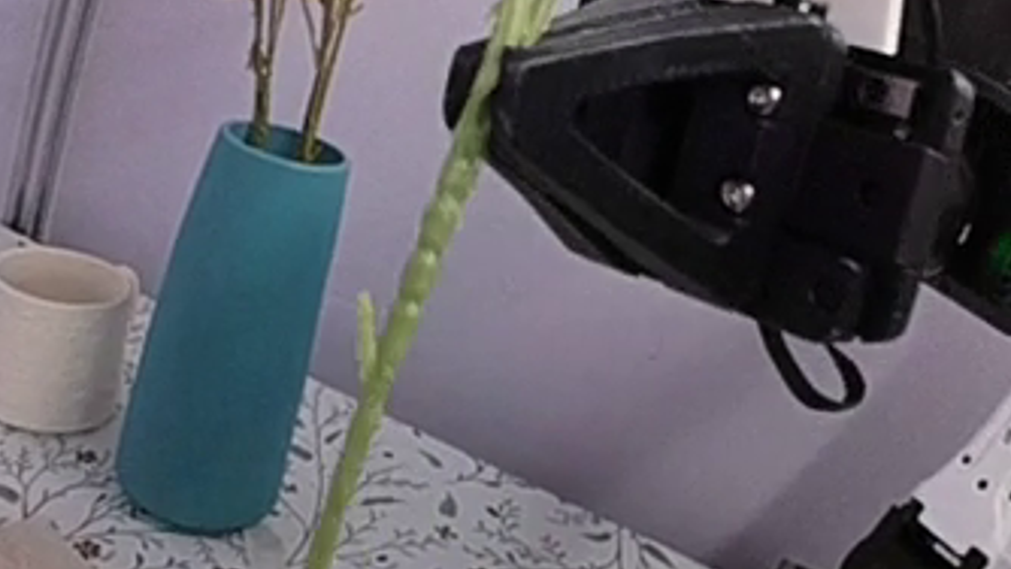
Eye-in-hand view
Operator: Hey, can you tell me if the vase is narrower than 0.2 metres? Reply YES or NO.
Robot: YES
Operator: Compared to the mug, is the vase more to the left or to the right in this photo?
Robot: Right
